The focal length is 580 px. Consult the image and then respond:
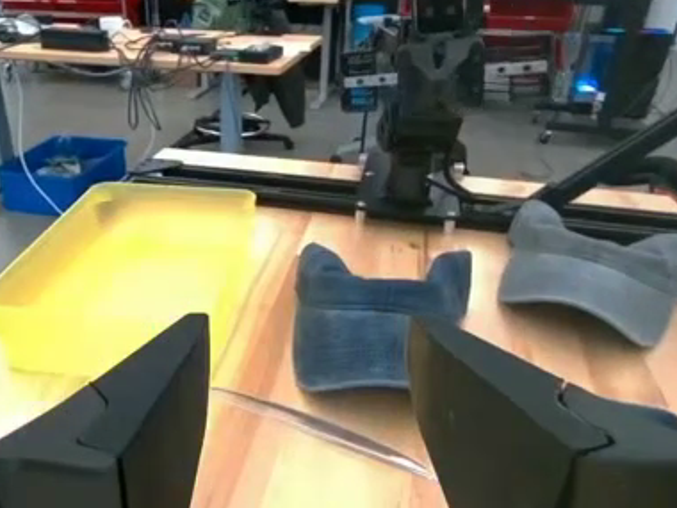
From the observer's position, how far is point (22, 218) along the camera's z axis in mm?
2510

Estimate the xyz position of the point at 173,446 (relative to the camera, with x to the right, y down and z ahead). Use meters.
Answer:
(-0.023, 0.026, 0.077)

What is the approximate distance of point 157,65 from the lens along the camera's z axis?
6.228 feet

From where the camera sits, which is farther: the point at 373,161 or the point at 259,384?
the point at 373,161

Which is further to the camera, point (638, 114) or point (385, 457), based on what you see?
point (638, 114)

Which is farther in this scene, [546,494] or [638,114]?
[638,114]

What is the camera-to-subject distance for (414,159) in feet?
2.327

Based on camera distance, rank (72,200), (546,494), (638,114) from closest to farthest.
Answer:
1. (546,494)
2. (72,200)
3. (638,114)

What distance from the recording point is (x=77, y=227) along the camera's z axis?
575 millimetres

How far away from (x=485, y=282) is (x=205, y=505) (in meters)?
0.374

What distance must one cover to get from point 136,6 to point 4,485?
4.648 metres

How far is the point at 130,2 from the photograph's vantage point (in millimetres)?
4005

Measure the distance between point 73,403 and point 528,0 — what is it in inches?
162.47

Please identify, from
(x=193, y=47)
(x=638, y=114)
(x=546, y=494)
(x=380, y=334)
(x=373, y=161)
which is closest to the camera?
(x=546, y=494)

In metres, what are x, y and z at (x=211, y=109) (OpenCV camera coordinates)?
(-0.796, -0.900, 3.513)

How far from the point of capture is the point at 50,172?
2544 mm

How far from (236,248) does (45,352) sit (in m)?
0.239

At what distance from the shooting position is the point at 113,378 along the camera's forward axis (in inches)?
2.96

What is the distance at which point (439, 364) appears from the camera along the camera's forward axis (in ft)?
0.306

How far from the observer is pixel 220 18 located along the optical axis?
2.747 m

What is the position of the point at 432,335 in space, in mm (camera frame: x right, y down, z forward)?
(15, 13, 96)

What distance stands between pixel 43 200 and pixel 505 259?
2400 millimetres

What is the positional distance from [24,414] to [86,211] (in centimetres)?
26.0
